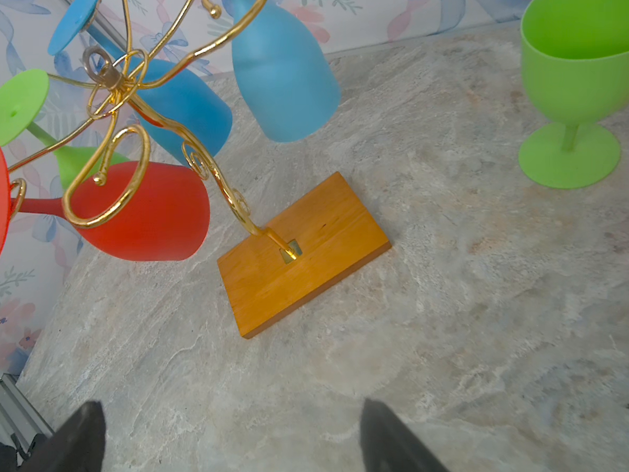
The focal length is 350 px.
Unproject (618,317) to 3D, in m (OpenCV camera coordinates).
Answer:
(0.239, 0.060, 0.360)

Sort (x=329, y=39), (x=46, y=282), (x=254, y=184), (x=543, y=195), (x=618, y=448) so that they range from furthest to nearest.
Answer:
1. (x=46, y=282)
2. (x=329, y=39)
3. (x=254, y=184)
4. (x=543, y=195)
5. (x=618, y=448)

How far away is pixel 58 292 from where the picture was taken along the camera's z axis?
71.3 cm

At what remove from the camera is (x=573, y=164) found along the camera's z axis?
16.31 inches

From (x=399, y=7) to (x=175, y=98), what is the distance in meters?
0.392

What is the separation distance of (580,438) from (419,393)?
4.41 inches

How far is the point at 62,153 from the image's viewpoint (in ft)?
0.895

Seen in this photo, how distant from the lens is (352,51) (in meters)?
0.611

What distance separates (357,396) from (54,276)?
69.7 centimetres

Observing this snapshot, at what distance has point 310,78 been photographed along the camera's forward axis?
302mm

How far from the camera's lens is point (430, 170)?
470 millimetres

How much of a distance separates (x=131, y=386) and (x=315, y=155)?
43.5 cm

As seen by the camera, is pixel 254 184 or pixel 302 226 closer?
pixel 302 226

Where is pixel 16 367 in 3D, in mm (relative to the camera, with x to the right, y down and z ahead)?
(-641, 271, 654)

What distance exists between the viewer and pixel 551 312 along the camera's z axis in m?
0.375

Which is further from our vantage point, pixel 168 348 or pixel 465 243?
pixel 168 348

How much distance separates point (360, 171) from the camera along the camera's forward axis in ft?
1.663

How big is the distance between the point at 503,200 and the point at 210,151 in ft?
1.025

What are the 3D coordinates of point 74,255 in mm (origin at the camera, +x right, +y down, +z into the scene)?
(-565, 46, 736)

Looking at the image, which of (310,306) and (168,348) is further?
(168,348)

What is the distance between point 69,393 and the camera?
546mm

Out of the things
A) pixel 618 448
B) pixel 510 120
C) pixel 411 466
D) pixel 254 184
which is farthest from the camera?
pixel 254 184

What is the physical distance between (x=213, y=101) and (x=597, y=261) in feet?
1.242
